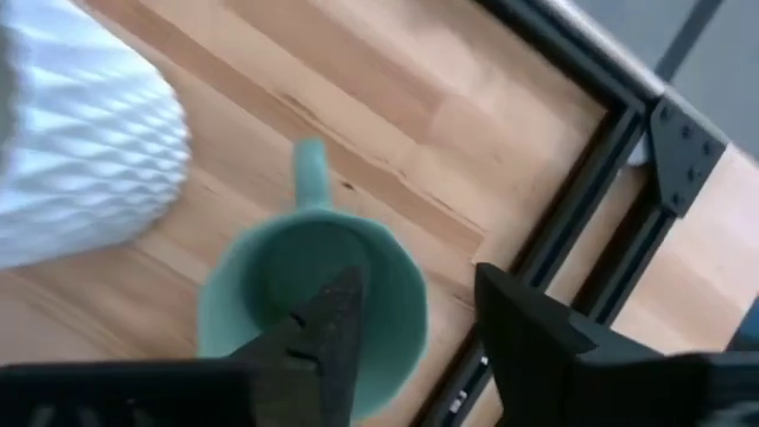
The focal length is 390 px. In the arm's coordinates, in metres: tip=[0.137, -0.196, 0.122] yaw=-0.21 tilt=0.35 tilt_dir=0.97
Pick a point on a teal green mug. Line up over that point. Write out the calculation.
Teal green mug: pixel (288, 255)
Spot straight below the gripper: (372, 237)
Error right in the image ≈ -0.050 m
Error up in the image ≈ -0.009 m
Image right, in the arm's axes = (cos(yaw), sin(yaw)) = (cos(-0.21), sin(-0.21)) = (0.978, -0.208)
Image up, in the arm's axes = (-sin(yaw), cos(yaw)) = (0.208, 0.978)
Move = error right × image right + error up × image up = -0.050 × (0.978, -0.208) + (-0.009) × (0.208, 0.978) = (-0.051, 0.002) m
Goal = tip + move = (0.137, -0.196) + (-0.051, 0.002) = (0.086, -0.194) m
Distance to move = √((-0.051)² + 0.002²) = 0.051 m
Lined up before moving (within 0.02 m)? 0.051 ≥ 0.02, so no
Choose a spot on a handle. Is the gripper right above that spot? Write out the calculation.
Handle: pixel (312, 167)
Spot straight below the gripper: (372, 237)
Error right in the image ≈ -0.037 m
Error up in the image ≈ 0.043 m
Image right, in the arm's axes = (cos(yaw), sin(yaw)) = (cos(-0.21), sin(-0.21)) = (0.978, -0.208)
Image up, in the arm's axes = (-sin(yaw), cos(yaw)) = (0.208, 0.978)
Move = error right × image right + error up × image up = -0.037 × (0.978, -0.208) + 0.043 × (0.208, 0.978) = (-0.027, 0.050) m
Goal = tip + move = (0.137, -0.196) + (-0.027, 0.050) = (0.110, -0.146) m
Distance to move = √((-0.027)² + 0.050²) = 0.057 m
Lined up (within 0.02 m)? 0.057 ≥ 0.02, so no
